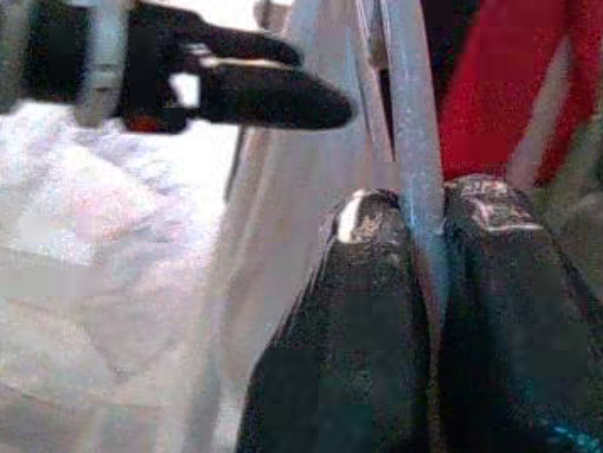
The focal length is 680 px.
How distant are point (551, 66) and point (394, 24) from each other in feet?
2.590

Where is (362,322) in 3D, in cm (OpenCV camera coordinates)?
(0.6, 0.9, 6.3)

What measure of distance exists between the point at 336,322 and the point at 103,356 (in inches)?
42.06

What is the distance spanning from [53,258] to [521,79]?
2.803 ft

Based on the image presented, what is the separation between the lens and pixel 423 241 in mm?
80

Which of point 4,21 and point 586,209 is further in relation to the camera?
point 586,209

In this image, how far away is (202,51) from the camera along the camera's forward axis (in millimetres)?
293

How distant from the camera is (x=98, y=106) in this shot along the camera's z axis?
0.286 meters

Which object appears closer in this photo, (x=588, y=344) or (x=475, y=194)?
(x=588, y=344)

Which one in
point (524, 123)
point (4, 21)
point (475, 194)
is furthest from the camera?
point (524, 123)

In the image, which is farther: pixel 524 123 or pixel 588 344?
pixel 524 123

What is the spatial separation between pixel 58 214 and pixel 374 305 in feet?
4.424

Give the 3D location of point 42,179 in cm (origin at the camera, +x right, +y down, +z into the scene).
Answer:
(-51.3, -9.8, 141.4)

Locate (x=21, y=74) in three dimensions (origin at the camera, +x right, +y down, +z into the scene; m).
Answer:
(-0.110, -0.060, 0.275)

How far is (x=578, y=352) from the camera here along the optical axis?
0.059 metres

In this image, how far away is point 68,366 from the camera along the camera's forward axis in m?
1.055

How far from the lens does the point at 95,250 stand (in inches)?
49.63

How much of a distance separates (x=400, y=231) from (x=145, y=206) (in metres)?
1.345

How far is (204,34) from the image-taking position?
0.982ft

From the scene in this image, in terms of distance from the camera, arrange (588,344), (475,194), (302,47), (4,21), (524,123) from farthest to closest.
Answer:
1. (524,123)
2. (302,47)
3. (4,21)
4. (475,194)
5. (588,344)

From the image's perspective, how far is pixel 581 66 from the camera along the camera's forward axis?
0.823 m

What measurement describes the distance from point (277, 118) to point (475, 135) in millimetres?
509

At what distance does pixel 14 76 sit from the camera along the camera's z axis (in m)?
0.273
